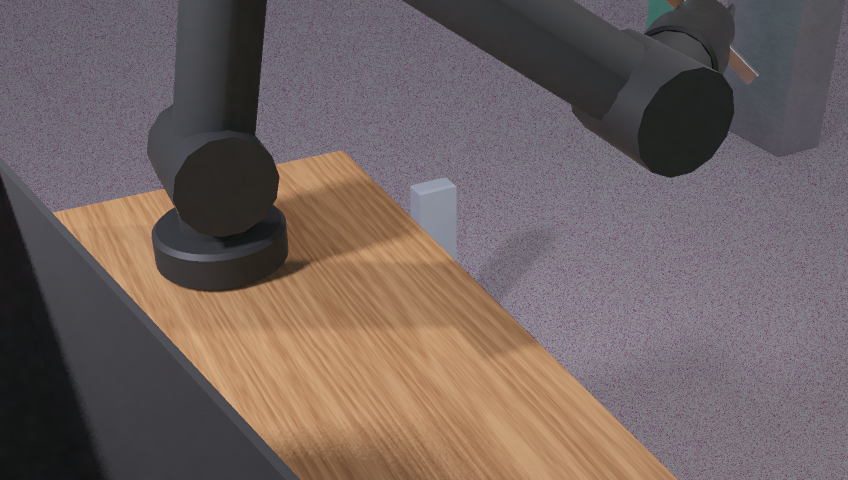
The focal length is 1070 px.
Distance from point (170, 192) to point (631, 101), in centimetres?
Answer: 36.2 centimetres
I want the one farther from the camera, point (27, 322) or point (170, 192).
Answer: point (170, 192)
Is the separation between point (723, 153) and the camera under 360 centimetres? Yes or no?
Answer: yes
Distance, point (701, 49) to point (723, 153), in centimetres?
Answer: 191.9 centimetres
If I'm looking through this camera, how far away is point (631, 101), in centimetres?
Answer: 78.2 centimetres
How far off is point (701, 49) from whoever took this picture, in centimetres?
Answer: 85.8 centimetres
